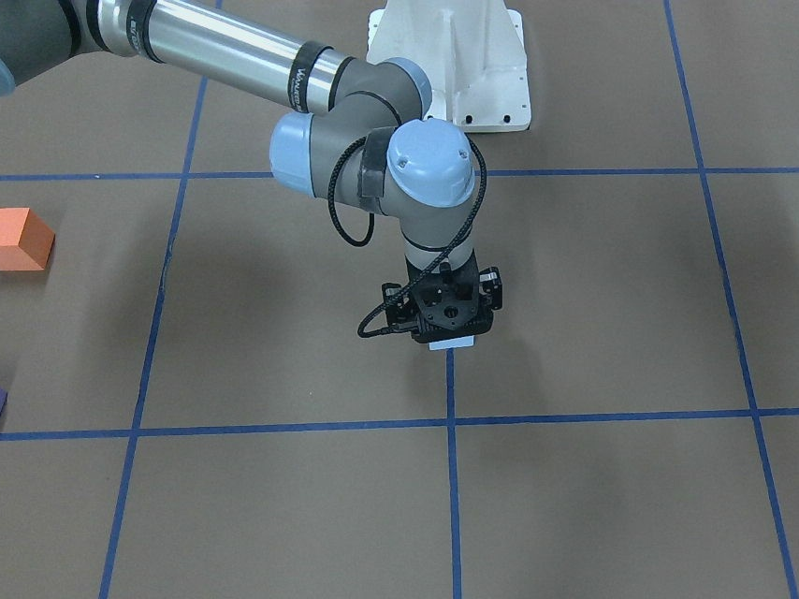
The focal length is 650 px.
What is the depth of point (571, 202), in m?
0.99
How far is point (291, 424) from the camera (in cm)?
82.2
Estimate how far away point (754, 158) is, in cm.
104.2
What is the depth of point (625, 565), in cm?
77.4
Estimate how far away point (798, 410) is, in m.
0.86
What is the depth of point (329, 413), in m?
0.83
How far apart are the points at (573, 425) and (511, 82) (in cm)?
58.4
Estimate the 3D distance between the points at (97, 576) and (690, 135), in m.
1.03
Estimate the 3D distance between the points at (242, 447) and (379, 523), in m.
0.20
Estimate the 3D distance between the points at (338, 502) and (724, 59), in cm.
97.0
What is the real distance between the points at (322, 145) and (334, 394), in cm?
35.4
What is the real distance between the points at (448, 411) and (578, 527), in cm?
21.9
